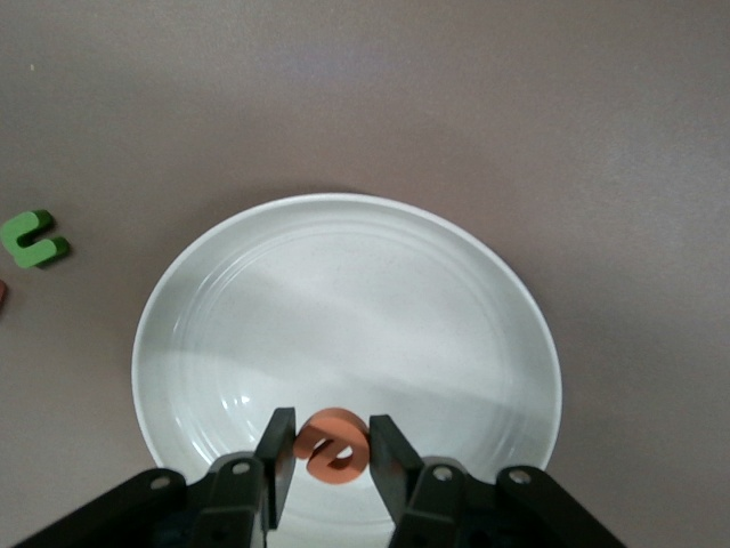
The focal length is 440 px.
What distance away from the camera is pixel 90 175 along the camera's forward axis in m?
0.206

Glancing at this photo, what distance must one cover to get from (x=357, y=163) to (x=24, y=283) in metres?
0.182

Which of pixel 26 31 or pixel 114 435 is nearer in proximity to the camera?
pixel 26 31

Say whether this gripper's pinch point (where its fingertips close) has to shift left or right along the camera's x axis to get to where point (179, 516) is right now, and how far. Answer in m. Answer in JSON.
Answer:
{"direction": "left", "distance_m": 0.034}

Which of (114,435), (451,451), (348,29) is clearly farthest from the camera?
(114,435)

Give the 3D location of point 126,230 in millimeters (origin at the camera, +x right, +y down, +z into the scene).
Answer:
(-117, -22, 212)

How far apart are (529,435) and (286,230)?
0.481 ft

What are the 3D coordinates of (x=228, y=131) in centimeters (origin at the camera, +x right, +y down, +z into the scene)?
(-6.2, -6.4, 19.6)

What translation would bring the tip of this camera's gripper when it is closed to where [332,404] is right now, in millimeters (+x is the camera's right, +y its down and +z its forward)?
(-7, 5, 59)

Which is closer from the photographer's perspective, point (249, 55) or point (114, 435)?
point (249, 55)

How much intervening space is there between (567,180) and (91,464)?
295 mm

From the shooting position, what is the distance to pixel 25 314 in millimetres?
229

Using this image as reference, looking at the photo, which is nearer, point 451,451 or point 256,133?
point 256,133

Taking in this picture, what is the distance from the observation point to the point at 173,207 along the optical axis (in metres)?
0.208

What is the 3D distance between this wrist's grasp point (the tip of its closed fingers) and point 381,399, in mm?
59

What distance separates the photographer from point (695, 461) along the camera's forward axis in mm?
226

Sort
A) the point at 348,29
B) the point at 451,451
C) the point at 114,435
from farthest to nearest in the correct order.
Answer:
the point at 114,435, the point at 451,451, the point at 348,29

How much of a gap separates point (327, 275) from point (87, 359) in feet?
0.466

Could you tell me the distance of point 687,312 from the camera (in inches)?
8.06

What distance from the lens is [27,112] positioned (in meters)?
0.200

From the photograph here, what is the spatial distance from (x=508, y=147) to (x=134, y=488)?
180mm

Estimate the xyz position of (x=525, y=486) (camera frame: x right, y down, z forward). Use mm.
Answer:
(37, 50, 104)

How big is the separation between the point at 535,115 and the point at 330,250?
105mm

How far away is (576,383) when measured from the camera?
218mm

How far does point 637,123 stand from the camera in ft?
0.605

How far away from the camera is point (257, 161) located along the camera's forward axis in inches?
7.83

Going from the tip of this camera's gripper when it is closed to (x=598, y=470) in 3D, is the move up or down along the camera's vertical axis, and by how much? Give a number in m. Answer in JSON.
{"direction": "down", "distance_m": 0.043}
